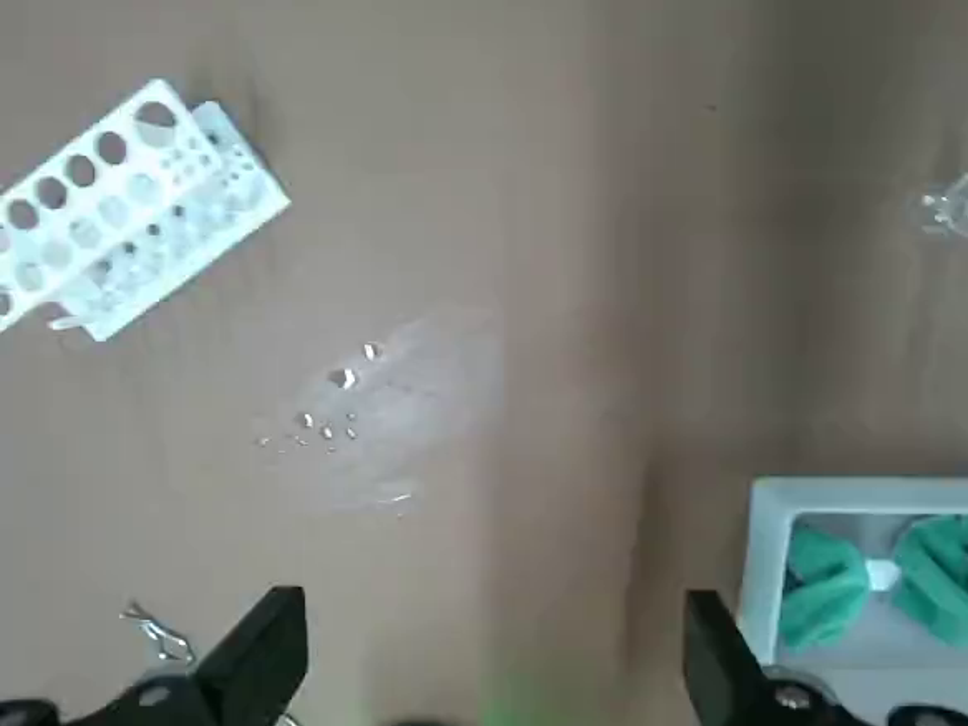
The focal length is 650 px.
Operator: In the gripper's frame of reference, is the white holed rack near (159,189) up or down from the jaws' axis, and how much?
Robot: 0.155 meters up
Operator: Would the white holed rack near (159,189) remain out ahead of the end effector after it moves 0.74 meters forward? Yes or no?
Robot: No
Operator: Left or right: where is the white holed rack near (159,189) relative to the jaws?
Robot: Left
